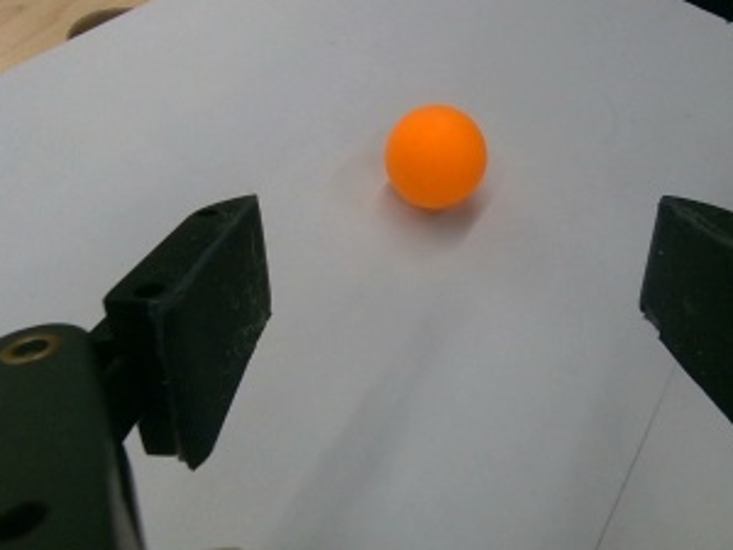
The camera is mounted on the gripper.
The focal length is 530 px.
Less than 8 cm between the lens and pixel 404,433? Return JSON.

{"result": false}

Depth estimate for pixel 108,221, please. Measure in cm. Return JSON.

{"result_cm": 20.9}

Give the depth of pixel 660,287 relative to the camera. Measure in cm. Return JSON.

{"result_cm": 9.8}

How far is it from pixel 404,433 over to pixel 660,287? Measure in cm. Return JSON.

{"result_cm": 9.8}

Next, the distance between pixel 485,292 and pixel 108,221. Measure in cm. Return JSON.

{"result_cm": 14.4}

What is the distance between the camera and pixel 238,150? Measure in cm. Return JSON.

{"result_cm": 23.2}

